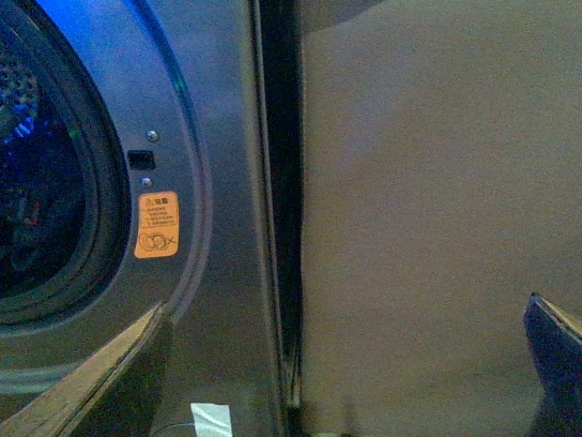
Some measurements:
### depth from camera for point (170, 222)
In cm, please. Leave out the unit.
34.3

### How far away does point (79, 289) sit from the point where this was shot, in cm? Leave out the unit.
39.9

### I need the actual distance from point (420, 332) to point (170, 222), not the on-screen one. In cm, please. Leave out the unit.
26.2

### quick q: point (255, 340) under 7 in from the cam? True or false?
False.

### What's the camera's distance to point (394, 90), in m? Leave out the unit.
0.292

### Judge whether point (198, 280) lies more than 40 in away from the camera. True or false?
False.

